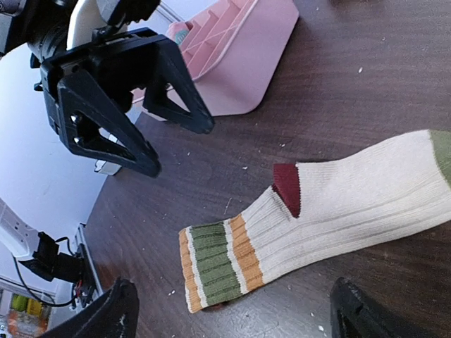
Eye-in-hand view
Q1. Tallying items from right to left across the image, does the striped cuff get tallied before the sock at <325, 210>?
A1. no

Q2. Passing an item from the spot of the sock at <325, 210> to the spot of the striped cuff, which image direction does it move: right or left?
A2. left

